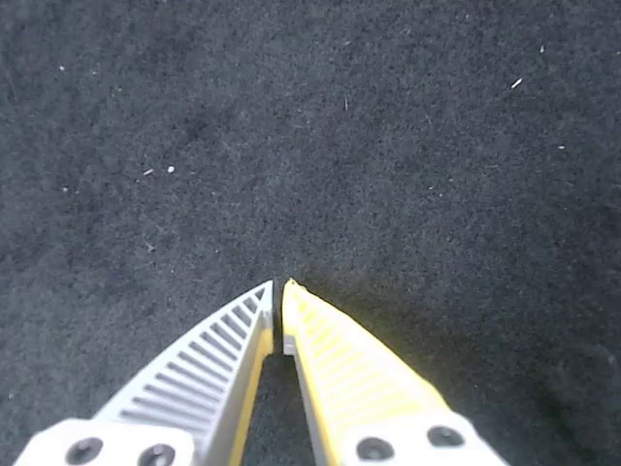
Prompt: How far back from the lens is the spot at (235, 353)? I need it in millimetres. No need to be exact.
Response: approx. 98 mm

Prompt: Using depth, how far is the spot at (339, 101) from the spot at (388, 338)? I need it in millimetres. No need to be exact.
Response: approx. 75 mm

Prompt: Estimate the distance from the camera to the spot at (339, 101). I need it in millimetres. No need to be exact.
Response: approx. 141 mm

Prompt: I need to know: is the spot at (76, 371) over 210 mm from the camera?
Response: nope

